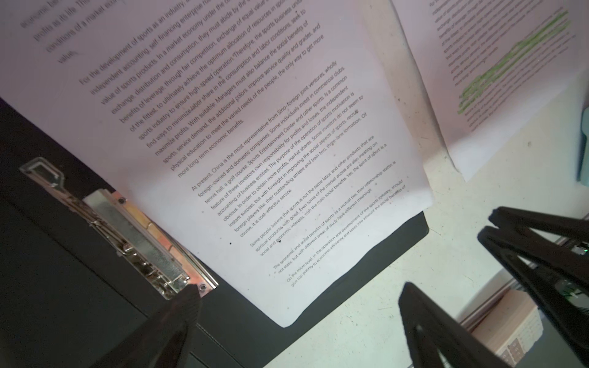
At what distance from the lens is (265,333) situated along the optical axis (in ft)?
0.660

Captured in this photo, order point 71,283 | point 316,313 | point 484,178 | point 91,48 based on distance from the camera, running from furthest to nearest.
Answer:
1. point 484,178
2. point 316,313
3. point 71,283
4. point 91,48

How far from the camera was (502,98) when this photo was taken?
218 mm

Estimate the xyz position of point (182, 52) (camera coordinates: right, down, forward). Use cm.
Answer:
(-7.3, -7.8, 13.3)

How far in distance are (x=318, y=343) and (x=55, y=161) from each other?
26.7 cm

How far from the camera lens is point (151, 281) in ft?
0.512

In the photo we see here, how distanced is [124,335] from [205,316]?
0.197 ft

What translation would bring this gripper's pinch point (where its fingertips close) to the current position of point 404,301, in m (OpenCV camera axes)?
(0.049, -0.001, -0.003)

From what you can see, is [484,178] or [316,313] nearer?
[316,313]

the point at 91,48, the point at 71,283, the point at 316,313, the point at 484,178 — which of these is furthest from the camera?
the point at 484,178

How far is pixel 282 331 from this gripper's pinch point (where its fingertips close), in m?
0.144

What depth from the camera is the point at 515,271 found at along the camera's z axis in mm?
133

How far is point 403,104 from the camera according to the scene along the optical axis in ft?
0.612

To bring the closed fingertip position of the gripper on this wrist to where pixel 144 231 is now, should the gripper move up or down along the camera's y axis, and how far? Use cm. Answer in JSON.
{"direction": "up", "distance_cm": 2.0}

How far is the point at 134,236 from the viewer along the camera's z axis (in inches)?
5.13

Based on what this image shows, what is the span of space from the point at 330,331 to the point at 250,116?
22.5cm

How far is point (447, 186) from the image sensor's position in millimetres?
225

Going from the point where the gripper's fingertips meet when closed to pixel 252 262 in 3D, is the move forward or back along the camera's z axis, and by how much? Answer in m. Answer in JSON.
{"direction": "forward", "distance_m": 0.086}

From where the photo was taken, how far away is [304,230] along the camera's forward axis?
0.187 metres

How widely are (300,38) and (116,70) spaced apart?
121 millimetres

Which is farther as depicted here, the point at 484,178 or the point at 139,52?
the point at 484,178

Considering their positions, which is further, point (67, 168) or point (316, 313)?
point (316, 313)

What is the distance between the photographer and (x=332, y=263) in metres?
0.204

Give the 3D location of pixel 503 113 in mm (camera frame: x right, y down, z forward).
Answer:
(225, -69, 223)

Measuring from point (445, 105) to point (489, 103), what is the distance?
59mm

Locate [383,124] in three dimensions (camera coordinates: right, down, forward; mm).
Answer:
(78, -47, 184)

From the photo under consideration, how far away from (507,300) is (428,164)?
0.259 m
